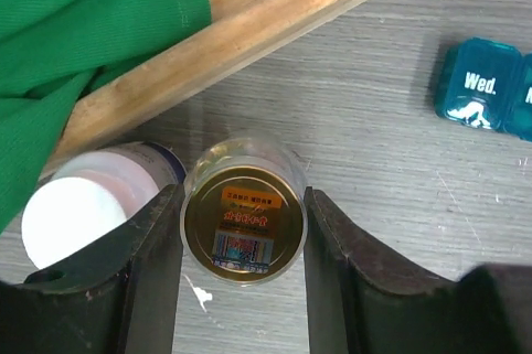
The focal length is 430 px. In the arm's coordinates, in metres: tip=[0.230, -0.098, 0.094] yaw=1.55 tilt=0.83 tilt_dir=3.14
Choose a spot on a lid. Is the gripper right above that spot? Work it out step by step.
Lid: pixel (244, 223)
Going straight down, the gripper lands at: (239, 197)
Gap right in the image ≈ 0.002 m
Gap up in the image ≈ -0.005 m
Image right, in the arm's axes = (cos(yaw), sin(yaw)) = (cos(1.55), sin(1.55)) = (0.021, 1.000)
Image up, in the arm's axes = (-sin(yaw), cos(yaw)) = (-1.000, 0.021)
Move = gap right * image right + gap up * image up = 0.002 * (0.021, 1.000) + (-0.005) * (-1.000, 0.021) = (0.005, 0.002) m
Goal = tip + move = (0.230, -0.098) + (0.005, 0.002) = (0.235, -0.096) m
Length of the move = sqrt(0.005^2 + 0.002^2) = 0.005 m
Lined up (within 0.02 m)? 0.005 < 0.02, so yes
